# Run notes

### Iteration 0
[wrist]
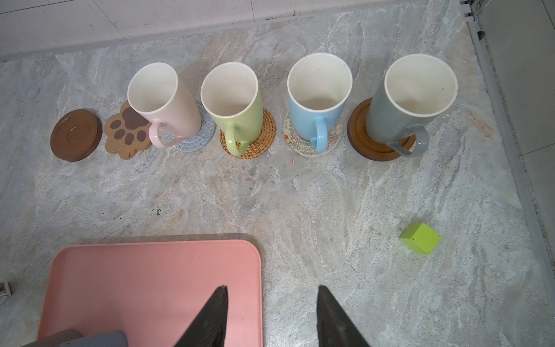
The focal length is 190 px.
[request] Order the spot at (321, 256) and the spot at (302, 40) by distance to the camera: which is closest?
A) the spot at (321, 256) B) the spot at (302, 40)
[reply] A) the spot at (321, 256)

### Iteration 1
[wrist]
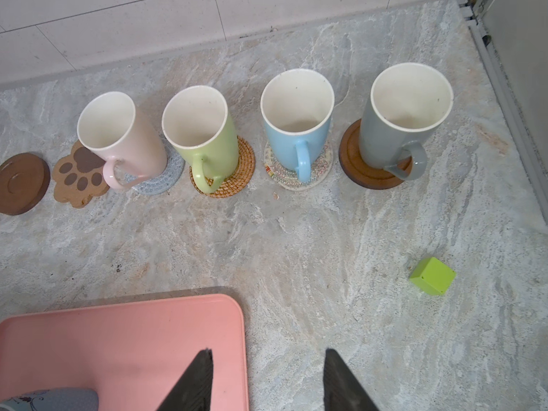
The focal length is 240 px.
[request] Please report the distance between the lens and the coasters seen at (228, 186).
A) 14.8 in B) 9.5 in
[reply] A) 14.8 in
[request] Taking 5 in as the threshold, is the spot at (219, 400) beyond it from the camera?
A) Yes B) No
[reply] A) Yes
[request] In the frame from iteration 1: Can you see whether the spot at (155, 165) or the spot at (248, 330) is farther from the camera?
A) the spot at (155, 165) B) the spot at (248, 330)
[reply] A) the spot at (155, 165)
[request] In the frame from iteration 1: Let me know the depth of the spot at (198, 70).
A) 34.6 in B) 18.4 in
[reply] B) 18.4 in
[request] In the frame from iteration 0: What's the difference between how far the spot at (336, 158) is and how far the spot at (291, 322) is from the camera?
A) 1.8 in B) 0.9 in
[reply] A) 1.8 in
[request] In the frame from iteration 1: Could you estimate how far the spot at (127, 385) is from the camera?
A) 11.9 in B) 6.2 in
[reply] A) 11.9 in
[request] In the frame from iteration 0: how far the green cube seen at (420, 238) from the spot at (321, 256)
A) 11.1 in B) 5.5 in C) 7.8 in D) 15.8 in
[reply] B) 5.5 in
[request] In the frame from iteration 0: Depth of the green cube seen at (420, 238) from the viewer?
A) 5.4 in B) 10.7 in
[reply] B) 10.7 in
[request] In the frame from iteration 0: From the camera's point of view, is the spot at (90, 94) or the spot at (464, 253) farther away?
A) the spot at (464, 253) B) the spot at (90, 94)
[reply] B) the spot at (90, 94)
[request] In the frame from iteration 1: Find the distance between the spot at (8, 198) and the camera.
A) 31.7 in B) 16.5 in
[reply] B) 16.5 in
